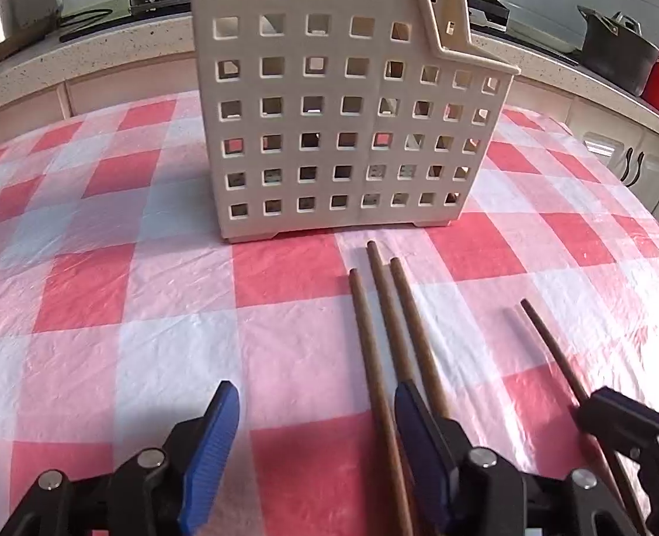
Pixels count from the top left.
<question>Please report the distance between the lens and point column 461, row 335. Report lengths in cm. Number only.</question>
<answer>16.3</answer>
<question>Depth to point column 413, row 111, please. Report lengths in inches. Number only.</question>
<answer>6.0</answer>
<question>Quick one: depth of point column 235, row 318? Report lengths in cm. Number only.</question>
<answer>15.8</answer>
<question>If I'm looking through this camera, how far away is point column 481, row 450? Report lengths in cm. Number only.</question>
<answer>7.5</answer>
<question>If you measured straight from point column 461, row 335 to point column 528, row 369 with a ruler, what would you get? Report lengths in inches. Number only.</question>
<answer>1.6</answer>
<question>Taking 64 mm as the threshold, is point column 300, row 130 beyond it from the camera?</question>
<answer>yes</answer>
